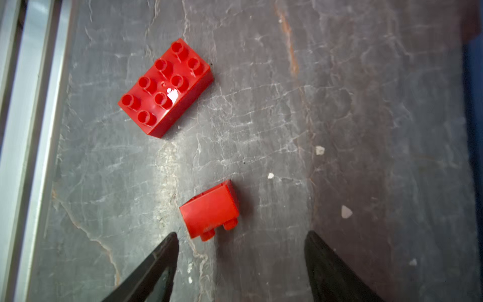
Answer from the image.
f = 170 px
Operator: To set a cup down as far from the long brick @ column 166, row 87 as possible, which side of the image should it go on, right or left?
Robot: right
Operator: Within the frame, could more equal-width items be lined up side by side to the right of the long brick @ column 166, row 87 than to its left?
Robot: yes
